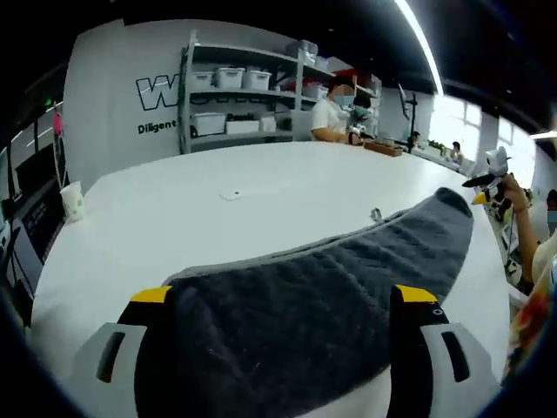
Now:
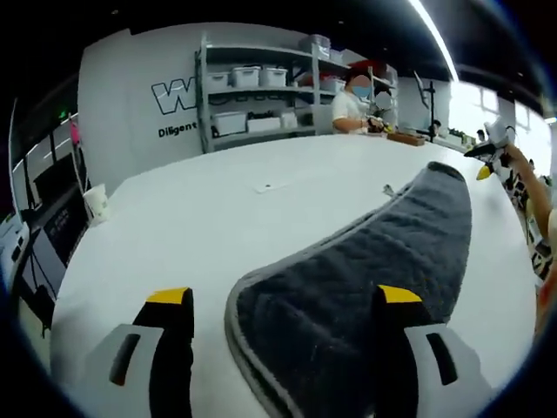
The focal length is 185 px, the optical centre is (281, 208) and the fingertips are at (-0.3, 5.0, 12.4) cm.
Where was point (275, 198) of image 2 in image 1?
[246, 207]
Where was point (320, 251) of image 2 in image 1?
[298, 256]
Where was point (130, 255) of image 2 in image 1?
[104, 258]
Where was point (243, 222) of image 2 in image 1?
[213, 231]
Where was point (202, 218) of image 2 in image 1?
[174, 224]
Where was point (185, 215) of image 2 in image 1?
[158, 221]
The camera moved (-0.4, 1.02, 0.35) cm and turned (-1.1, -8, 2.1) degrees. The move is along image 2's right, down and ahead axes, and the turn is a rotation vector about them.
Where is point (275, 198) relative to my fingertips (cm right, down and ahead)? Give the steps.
In image 1: (246, 207)
Lens distortion: small
With the camera's turn undone = (246, 207) rotated by (1.1, 8, -2.1) degrees = (272, 204)
Parallax in y = 204 - 198 = 6 px, too small to triangulate
Depth by eye ≈ 34.4 cm
Right of the camera ≈ -1.2 cm
Down from the camera ≈ -2.0 cm
From the fingertips = (right, down, depth) - fingertips = (-1.2, -2.0, 34.4) - (-0.3, 5.0, 12.4) = (-0.9, -7.0, 22.0) cm
Is that point where the fingertips would close? no
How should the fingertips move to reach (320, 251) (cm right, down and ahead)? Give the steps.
In image 1: (298, 256)
Lens distortion: small
With the camera's turn undone = (298, 256) rotated by (1.1, 8, -2.1) degrees = (326, 252)
Parallax in x = 326 - 320 = 6 px, too small to triangulate
Depth by eye ≈ 20.3 cm
Right of the camera = (x - centre x) × depth / focal length = (320 - 281) × 20.3 / 185 = 4.3 cm
Down from the camera = (y - centre y) × depth / focal length = (251 - 208) × 20.3 / 185 = 4.7 cm
From the fingertips = (right, down, depth) - fingertips = (4.3, 4.7, 20.3) - (-0.3, 5.0, 12.4) = (4.6, -0.3, 7.9) cm
Is that point where the fingertips would close? no
